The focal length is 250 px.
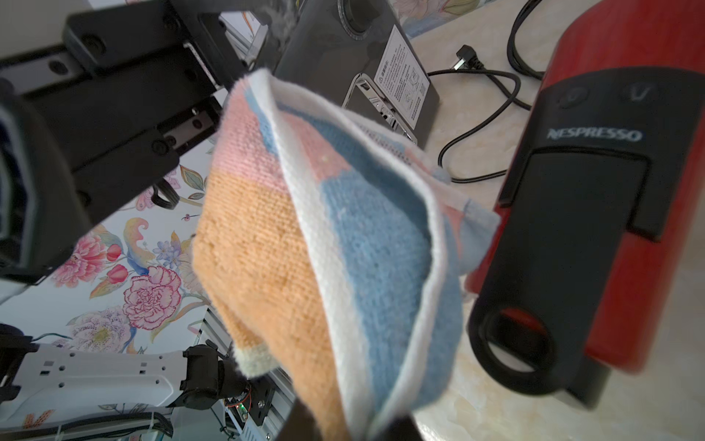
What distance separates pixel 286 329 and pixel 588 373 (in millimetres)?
138

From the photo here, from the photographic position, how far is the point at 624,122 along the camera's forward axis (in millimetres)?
112

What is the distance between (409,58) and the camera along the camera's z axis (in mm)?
358

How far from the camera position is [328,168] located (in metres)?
0.069

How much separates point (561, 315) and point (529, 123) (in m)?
0.102

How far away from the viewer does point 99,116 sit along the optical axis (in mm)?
110

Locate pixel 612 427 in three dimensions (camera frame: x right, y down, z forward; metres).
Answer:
(0.226, 0.170, 0.208)

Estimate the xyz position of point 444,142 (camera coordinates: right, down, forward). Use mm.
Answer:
(167, -107, 409)

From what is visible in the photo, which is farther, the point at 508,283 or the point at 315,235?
the point at 508,283

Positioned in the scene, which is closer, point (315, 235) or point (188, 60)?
point (315, 235)

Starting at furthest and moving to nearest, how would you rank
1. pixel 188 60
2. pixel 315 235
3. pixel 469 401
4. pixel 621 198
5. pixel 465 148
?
pixel 465 148, pixel 469 401, pixel 188 60, pixel 621 198, pixel 315 235

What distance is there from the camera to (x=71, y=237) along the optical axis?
8.1 cm

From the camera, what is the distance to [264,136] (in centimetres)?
7.1

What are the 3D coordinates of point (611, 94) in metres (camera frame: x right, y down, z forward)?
(0.130, -0.052, 0.119)

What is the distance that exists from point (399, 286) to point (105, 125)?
14.2 centimetres

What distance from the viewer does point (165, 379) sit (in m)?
0.391

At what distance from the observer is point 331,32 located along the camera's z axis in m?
0.268

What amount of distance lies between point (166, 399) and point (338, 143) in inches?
20.65

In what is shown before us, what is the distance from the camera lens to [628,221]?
106 millimetres

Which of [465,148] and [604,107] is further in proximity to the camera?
[465,148]

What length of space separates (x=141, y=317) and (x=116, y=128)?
2.503ft

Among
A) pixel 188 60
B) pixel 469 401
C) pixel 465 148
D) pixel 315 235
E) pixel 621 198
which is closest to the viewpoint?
pixel 315 235

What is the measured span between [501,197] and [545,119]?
4.6cm
